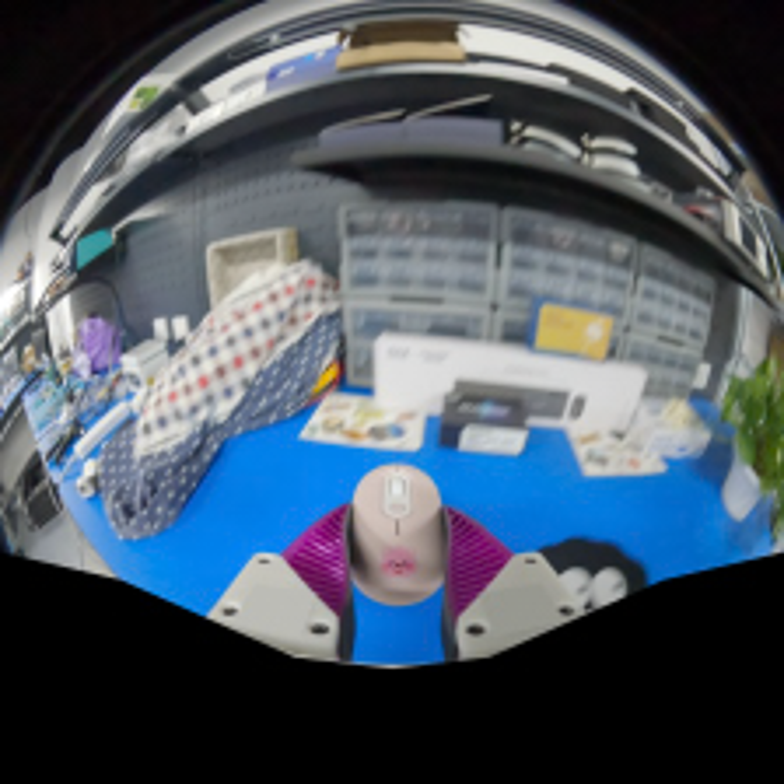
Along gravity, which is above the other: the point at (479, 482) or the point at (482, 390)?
point at (482, 390)
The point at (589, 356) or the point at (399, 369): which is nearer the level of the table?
point at (399, 369)
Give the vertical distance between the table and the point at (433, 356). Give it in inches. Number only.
4.8
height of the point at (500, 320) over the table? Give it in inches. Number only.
7.1
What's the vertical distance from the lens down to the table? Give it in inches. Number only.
12.8
